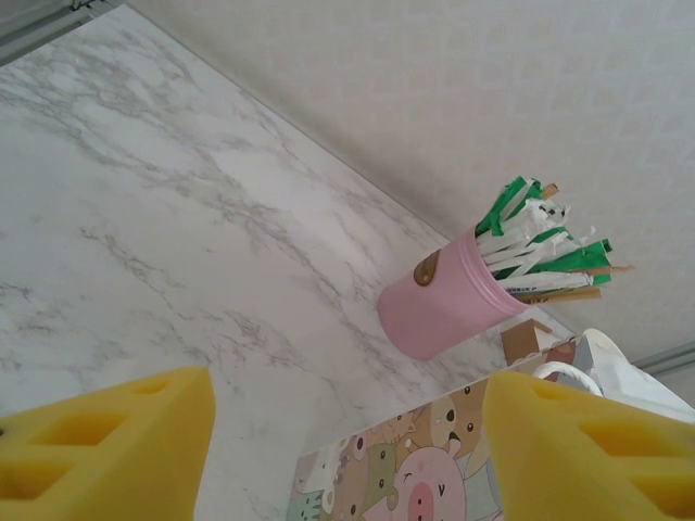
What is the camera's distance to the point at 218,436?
1.104 feet

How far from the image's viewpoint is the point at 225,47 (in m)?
0.581

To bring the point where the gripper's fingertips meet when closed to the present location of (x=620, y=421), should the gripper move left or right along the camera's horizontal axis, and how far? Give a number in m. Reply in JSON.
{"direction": "right", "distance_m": 0.044}

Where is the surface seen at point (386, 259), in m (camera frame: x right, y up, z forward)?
(0.057, 0.000, 0.590)

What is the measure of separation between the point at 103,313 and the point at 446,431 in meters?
0.272

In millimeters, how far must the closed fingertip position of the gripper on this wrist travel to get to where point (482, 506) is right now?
138

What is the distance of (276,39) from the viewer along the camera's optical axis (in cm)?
56.3

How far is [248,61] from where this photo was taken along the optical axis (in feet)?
1.939

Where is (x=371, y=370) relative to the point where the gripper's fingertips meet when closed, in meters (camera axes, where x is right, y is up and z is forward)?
(0.028, -0.093, 0.375)

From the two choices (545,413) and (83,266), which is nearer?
(545,413)

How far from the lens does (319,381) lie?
0.421 metres

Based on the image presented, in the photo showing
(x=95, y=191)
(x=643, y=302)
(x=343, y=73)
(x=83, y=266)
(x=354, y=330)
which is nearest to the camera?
(x=83, y=266)

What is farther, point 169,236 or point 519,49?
point 519,49

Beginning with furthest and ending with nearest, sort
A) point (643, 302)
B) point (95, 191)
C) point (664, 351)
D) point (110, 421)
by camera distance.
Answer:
point (664, 351) > point (643, 302) > point (95, 191) > point (110, 421)

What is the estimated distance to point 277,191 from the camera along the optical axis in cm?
52.7

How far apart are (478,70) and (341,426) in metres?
0.462

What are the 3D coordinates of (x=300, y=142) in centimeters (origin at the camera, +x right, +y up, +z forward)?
(-6.5, 16.9, 61.1)

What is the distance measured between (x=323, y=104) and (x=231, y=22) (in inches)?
6.29

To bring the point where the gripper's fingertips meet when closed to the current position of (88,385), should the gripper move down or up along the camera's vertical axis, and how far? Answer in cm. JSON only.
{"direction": "down", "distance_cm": 6.1}

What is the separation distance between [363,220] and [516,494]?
53.6cm

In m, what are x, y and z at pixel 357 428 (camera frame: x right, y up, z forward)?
(0.012, -0.167, 0.419)

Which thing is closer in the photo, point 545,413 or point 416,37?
point 545,413

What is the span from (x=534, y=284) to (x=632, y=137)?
0.321m

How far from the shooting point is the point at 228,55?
1.926 ft

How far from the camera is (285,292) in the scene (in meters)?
0.453

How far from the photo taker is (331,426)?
1.324 ft

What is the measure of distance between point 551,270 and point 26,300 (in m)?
0.443
